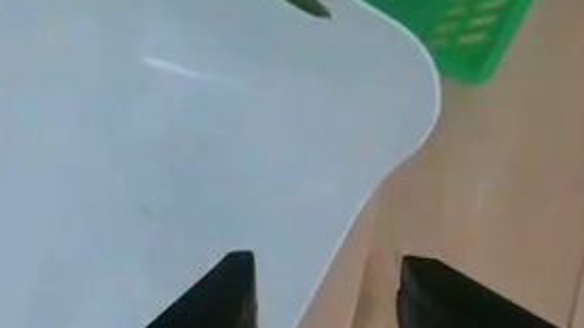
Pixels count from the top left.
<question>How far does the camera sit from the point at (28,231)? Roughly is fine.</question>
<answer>Estimated at 10 in.</answer>
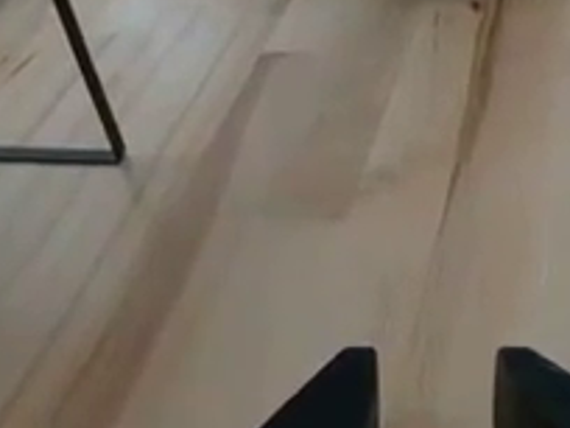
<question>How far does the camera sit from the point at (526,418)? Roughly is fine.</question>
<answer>Estimated at 3 in.</answer>
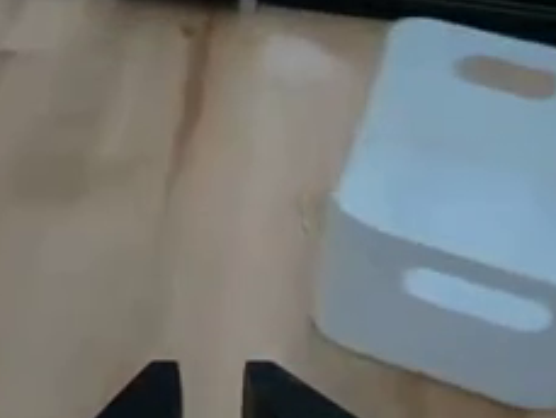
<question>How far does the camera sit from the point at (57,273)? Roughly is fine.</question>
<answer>Estimated at 15 in.</answer>
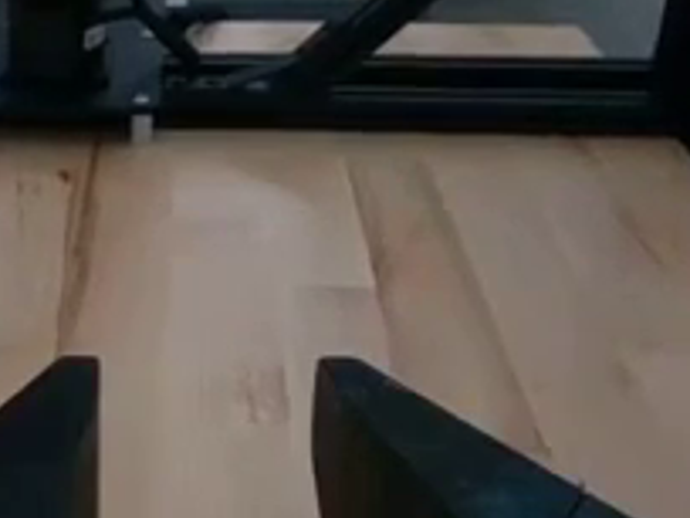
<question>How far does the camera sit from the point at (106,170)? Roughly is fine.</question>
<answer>Estimated at 23 in.</answer>
